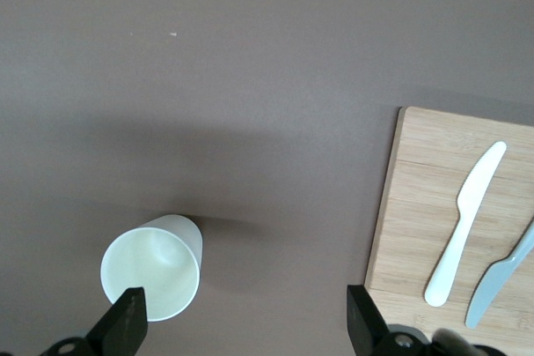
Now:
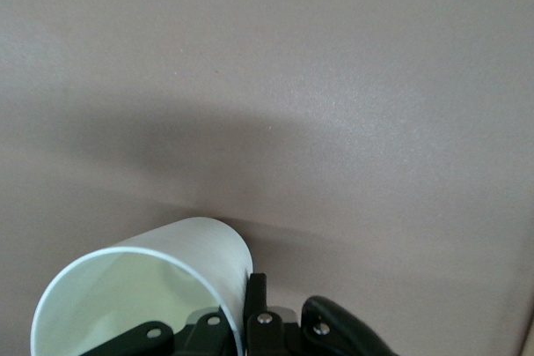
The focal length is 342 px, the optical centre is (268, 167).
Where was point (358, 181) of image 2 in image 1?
[262, 179]
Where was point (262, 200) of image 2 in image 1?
[208, 194]
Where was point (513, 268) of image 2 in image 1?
[356, 222]
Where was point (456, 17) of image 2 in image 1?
[308, 83]
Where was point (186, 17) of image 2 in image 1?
[155, 93]
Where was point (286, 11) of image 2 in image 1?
[212, 86]
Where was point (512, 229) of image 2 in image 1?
[353, 200]
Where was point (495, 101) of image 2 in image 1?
[335, 128]
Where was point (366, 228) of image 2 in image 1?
[270, 206]
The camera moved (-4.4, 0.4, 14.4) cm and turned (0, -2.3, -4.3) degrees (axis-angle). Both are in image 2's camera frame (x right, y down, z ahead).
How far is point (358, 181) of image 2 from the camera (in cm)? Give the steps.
In image 1: (262, 179)
Lens distortion: small
With the camera's turn undone = (262, 179) rotated by (0, 2.3, 4.3) degrees = (275, 179)
Shift in x = 275 - 358 = -83 px
Pixels from centre = 275 - 268 = 7 px
Depth = (focal length × move right - pixels from centre × move ahead) / shift = (342 × (-4.4) - 7 × 14.4) / (-83) = (-1504.8 - 100.8) / (-83) = -1605.6 / (-83) = 19.3 cm
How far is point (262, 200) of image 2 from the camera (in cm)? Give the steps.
In image 1: (208, 194)
Lens distortion: small
With the camera's turn undone = (208, 194) rotated by (0, 2.3, 4.3) degrees = (220, 190)
Shift in x = 220 - 262 = -42 px
Pixels from centre = 220 - 268 = -48 px
Depth = (focal length × move right - pixels from centre × move ahead) / shift = (342 × (-4.4) - (-48) × 14.4) / (-42) = (-1504.8 - (-691.2)) / (-42) = -813.6 / (-42) = 19.4 cm
